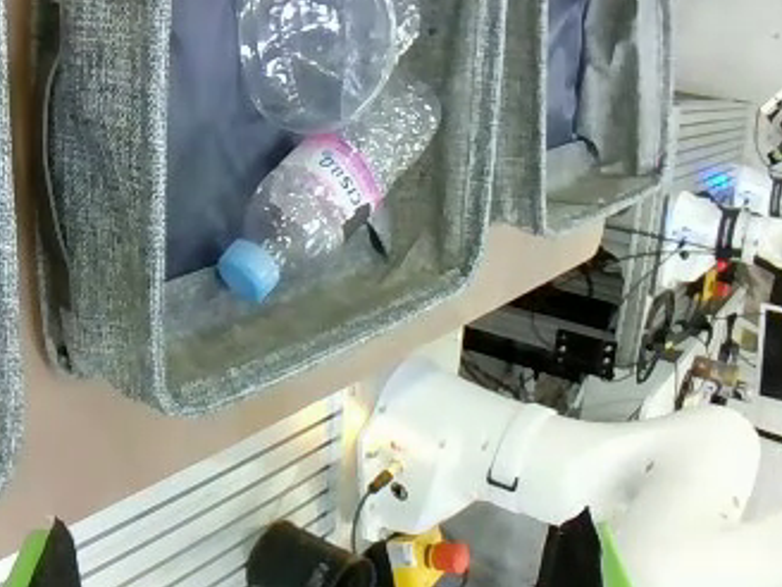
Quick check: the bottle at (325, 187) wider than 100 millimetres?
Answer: No
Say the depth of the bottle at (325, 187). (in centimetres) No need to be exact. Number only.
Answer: 45
